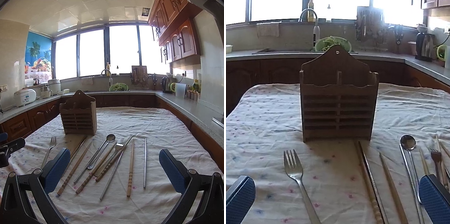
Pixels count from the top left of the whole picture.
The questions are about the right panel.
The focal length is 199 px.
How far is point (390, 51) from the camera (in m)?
1.716
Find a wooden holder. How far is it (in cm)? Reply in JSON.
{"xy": [339, 101], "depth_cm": 36.5}
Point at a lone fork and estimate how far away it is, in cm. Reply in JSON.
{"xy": [304, 197], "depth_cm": 25.4}
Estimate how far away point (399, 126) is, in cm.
47.0
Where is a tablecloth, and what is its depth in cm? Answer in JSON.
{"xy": [268, 133], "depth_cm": 40.9}
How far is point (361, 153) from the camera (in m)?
0.361
